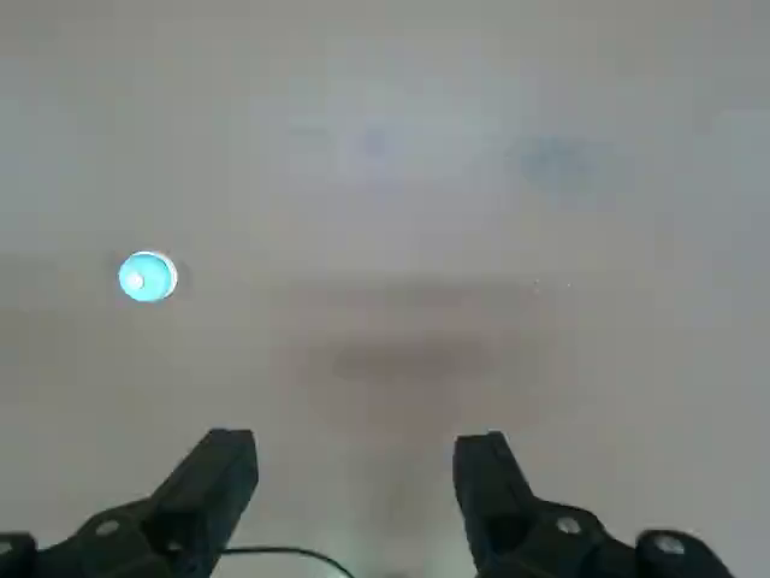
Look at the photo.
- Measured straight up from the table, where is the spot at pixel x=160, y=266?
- 2.1 cm
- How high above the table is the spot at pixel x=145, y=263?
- 2.5 cm
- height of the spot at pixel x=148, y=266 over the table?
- 2.6 cm
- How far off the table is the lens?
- 57.5 cm
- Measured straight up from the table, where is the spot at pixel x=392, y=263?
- 0.0 cm
